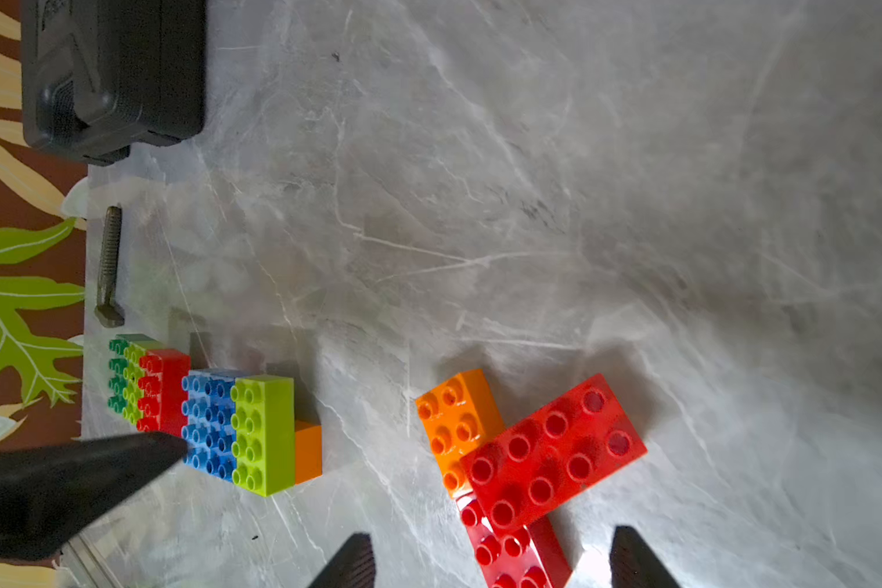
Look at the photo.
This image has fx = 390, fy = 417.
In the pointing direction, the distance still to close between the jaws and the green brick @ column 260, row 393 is 128 mm.
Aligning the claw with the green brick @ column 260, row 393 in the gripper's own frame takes 132 mm to the left and 46 mm down.
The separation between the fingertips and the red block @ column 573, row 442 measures 65 mm.
